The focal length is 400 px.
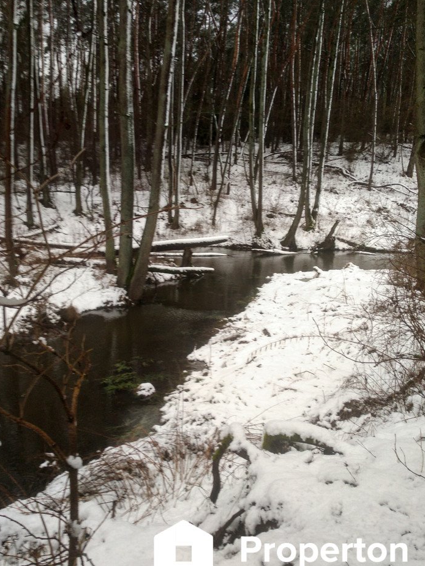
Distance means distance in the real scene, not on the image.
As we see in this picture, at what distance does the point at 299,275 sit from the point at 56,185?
1108cm

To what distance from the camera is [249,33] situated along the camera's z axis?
15.3 meters

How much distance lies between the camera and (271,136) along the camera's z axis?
973 inches

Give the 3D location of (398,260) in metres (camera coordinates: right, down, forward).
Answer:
(2.08, -0.25, 4.40)

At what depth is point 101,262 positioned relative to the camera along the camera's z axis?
398 inches

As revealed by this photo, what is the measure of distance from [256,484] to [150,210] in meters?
6.34

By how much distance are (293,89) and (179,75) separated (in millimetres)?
5901

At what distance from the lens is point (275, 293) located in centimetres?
953

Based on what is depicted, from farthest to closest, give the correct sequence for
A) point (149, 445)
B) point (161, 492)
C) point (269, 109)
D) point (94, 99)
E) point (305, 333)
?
point (269, 109) > point (94, 99) > point (305, 333) > point (149, 445) > point (161, 492)

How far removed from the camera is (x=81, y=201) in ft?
48.4

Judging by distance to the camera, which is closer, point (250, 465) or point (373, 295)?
point (250, 465)

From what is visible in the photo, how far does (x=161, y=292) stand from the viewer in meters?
9.83

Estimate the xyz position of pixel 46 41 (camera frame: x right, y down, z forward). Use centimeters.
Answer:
(-591, -862, 1395)

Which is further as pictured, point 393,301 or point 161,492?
point 393,301

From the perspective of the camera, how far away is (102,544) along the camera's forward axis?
2.61m

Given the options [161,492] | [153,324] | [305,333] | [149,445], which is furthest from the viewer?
[153,324]

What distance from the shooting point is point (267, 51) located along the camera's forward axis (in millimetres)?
12521

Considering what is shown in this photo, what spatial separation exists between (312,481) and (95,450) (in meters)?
2.78

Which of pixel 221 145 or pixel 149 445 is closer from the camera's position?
pixel 149 445

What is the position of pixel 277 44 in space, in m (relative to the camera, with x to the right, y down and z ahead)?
(3.11, -11.40, 18.68)

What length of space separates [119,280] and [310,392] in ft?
18.3

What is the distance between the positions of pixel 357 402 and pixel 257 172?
16.8 m

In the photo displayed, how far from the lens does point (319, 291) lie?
28.5 feet
